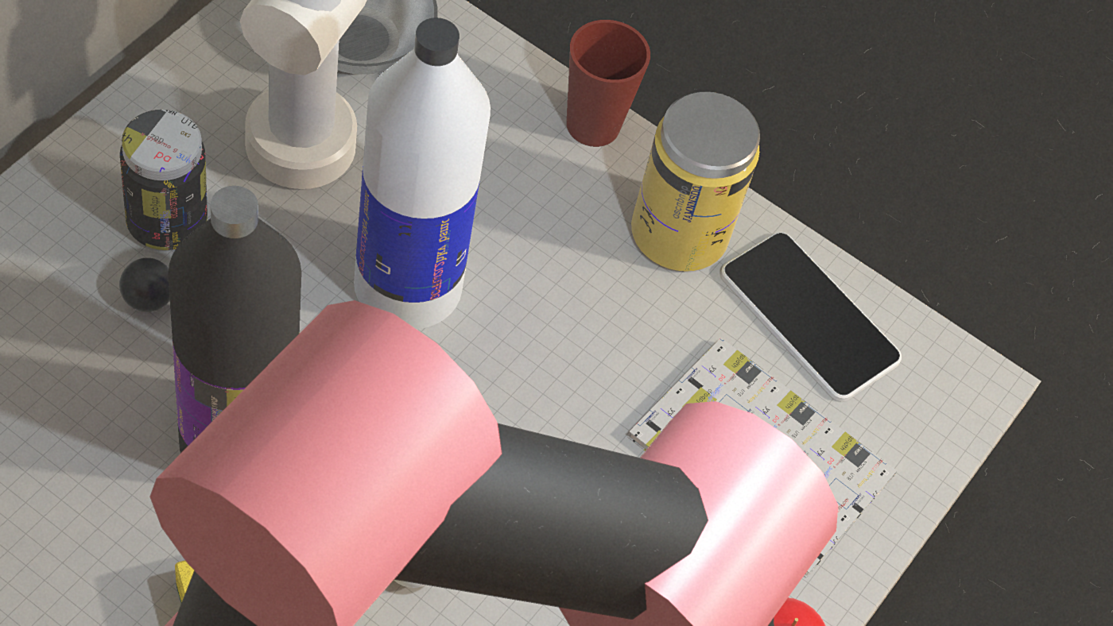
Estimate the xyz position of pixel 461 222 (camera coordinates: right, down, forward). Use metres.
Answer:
(-0.071, -0.068, 1.504)

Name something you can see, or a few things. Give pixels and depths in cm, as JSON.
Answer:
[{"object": "jar", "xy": [163, 178], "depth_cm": 153.2}, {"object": "ball", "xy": [145, 284], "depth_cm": 155.0}]

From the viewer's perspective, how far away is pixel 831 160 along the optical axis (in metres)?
2.68

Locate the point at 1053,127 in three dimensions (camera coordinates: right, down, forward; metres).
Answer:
(0.685, -0.256, 2.761)

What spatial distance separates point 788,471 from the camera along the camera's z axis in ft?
3.45

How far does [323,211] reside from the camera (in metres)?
1.66

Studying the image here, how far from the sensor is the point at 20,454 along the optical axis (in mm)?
1502

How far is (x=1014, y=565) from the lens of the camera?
2.38 metres

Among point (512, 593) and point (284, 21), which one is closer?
point (512, 593)

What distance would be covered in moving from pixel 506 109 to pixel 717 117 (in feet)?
0.78

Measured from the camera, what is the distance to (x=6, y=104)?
163.8 centimetres

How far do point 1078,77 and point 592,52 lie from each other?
1.33 meters

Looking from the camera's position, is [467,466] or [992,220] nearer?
[467,466]

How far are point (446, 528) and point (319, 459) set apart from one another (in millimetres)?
82

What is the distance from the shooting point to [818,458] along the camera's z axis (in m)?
1.58

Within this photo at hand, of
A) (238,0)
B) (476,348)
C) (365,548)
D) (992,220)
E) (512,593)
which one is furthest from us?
(992,220)

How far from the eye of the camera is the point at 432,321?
5.260 feet

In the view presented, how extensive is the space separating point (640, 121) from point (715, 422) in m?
0.72
